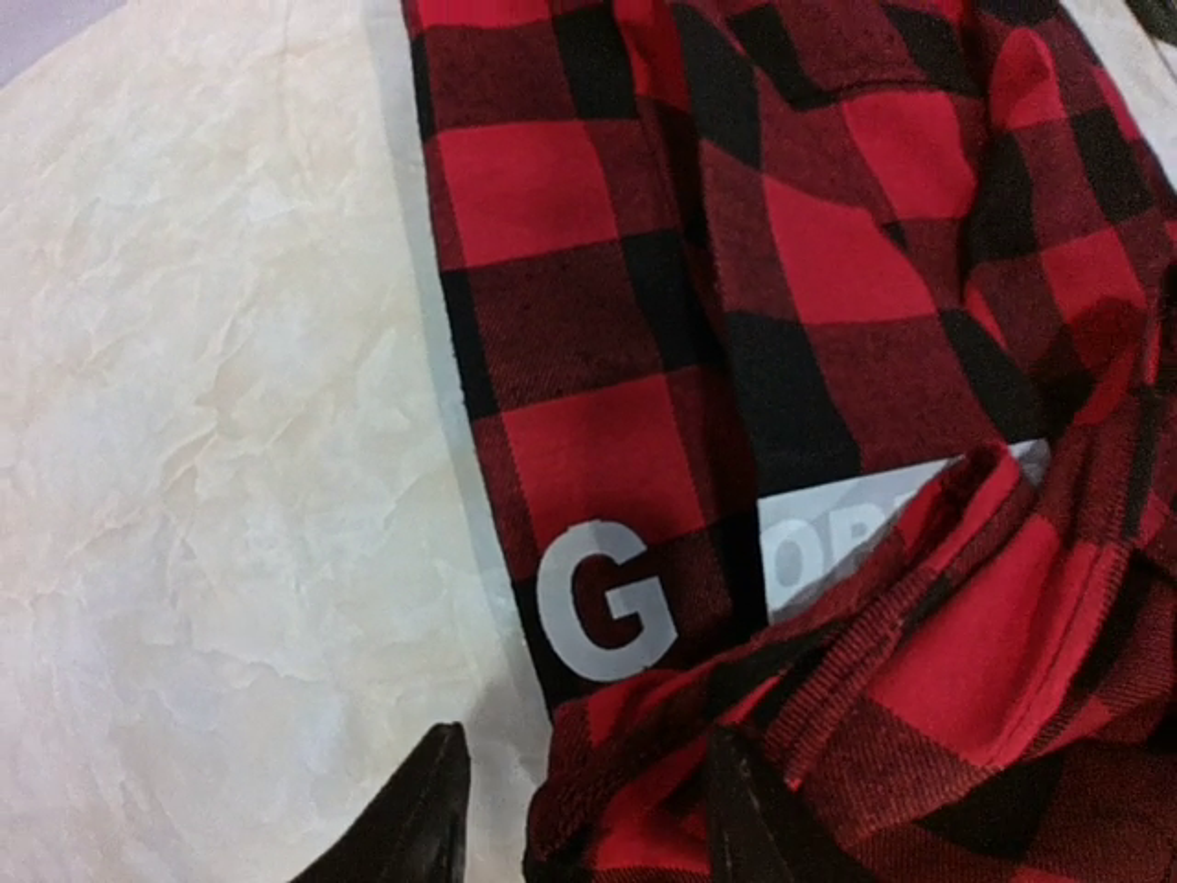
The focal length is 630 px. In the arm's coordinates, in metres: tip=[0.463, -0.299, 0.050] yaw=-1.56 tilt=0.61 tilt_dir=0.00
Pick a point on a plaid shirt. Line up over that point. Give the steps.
Plaid shirt: at (765, 247)
Where the gripper would land: (585, 741)
Offset right in the image: about 0.036 m
Offset up in the image: about 0.094 m
Image right, in the arm's axes = (cos(yaw), sin(yaw)) = (cos(-1.56), sin(-1.56)) = (0.011, -1.000)
Image up, in the arm's axes = (-sin(yaw), cos(yaw)) = (1.000, 0.011)
Move = offset right * image right + offset up * image up = 0.036 * (0.011, -1.000) + 0.094 * (1.000, 0.011) = (0.094, -0.035) m
New position = tip + move = (0.463, -0.299) + (0.094, -0.035) = (0.557, -0.334) m
Distance to move = sqrt(0.094^2 + (-0.035)^2) = 0.100 m
Lined up to begin with (within 0.02 m)? 0.100 >= 0.02, so no
